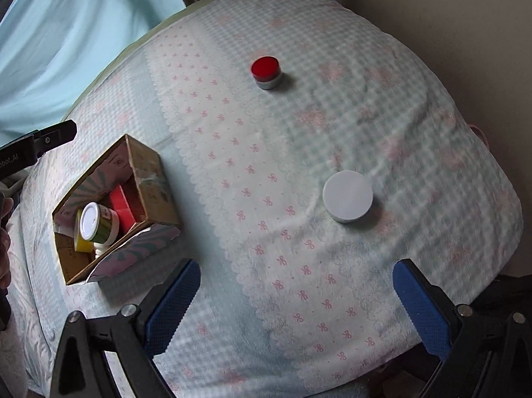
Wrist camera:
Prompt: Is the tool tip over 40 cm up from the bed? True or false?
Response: False.

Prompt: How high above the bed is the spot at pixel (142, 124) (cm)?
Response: 1.8

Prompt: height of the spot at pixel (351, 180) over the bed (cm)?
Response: 3.5

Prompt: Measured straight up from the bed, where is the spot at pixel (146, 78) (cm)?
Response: 2.5

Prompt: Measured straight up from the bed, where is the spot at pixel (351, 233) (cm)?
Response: 0.0

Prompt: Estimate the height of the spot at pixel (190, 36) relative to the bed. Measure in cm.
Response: 2.6

